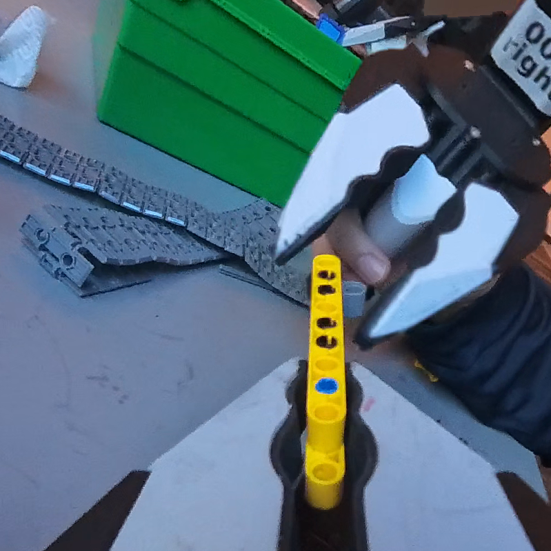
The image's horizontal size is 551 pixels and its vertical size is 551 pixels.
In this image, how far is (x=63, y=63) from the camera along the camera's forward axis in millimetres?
475

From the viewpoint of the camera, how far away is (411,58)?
25.1 centimetres

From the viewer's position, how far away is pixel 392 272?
0.899 ft

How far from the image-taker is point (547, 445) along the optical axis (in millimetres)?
373

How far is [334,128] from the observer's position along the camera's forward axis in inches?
8.07

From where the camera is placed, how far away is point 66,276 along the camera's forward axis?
26.5 centimetres

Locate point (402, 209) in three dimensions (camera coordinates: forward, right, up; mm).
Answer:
(255, 58, 25)

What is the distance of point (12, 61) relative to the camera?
15.68 inches

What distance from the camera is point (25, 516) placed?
0.537 ft

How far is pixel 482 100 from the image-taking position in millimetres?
256
